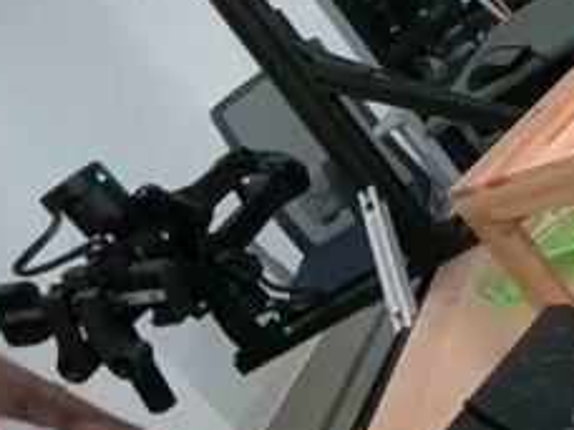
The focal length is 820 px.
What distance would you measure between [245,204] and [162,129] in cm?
184.0

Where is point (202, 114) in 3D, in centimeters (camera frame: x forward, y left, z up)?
(285.4, 25.7, 33.4)

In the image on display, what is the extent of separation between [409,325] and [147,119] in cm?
205.6

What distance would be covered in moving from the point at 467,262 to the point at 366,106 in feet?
0.638

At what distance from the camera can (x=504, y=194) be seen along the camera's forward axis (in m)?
0.299

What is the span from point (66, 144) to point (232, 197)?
165.9 centimetres

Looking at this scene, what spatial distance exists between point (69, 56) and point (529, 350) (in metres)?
2.643

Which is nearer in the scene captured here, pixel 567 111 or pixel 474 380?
pixel 567 111

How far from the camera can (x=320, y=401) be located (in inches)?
29.88

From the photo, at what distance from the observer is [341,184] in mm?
900

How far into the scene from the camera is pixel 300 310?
39.14 inches

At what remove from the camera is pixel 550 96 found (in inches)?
13.74

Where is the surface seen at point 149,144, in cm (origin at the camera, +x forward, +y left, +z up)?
(269.8, 39.6, 21.8)

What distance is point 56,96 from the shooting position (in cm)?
255.7

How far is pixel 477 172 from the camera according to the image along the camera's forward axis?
12.81 inches

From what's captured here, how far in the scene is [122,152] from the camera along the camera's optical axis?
2616 millimetres

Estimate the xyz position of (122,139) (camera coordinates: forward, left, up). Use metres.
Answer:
(2.639, 0.465, 0.227)

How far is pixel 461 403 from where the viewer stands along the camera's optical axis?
55.4 cm

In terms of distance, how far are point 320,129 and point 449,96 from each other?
0.132m
